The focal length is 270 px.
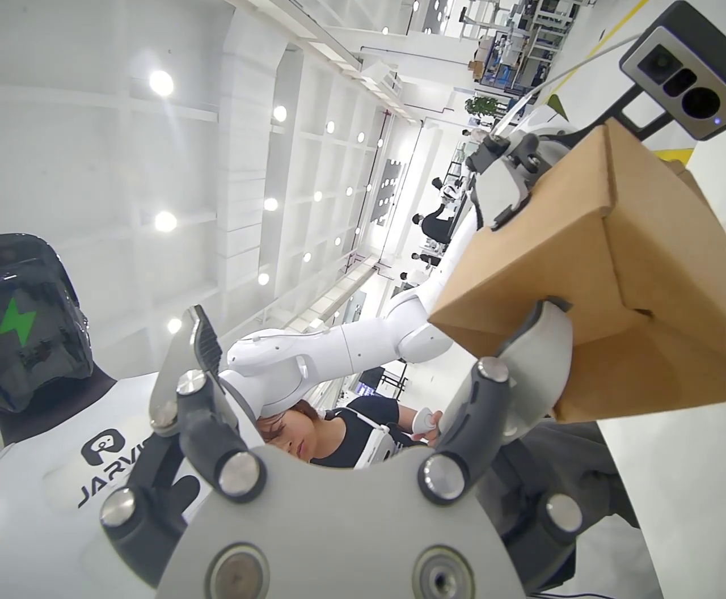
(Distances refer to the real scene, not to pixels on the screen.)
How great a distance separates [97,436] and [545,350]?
1.146ft

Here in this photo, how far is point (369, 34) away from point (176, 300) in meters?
5.431

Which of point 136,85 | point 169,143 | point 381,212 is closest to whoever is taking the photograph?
point 136,85

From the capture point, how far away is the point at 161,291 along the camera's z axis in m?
4.093

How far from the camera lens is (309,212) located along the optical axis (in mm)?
5720

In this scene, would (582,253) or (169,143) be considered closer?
(582,253)

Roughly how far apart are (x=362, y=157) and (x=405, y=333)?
6761mm

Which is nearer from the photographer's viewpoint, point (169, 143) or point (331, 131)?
point (169, 143)

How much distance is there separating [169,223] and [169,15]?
2.577 meters

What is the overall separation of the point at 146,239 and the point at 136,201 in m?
0.546

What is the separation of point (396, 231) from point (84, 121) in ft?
18.657

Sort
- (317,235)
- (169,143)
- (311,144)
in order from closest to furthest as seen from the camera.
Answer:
(169,143), (311,144), (317,235)

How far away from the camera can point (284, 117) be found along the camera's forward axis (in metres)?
4.635

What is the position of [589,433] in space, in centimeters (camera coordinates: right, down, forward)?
(40.9, 25.6, 43.7)

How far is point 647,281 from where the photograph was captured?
7.1cm

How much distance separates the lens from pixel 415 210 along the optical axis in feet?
20.894

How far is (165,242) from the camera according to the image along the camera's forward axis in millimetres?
3903

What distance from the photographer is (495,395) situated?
7.1cm

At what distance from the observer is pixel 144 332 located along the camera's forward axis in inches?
160.57

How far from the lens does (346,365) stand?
1.556 feet

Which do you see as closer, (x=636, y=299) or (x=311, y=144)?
(x=636, y=299)

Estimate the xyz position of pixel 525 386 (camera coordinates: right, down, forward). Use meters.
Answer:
(0.051, 0.030, 0.078)

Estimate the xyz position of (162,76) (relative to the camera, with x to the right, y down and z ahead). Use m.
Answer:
(-2.405, -2.621, 3.078)
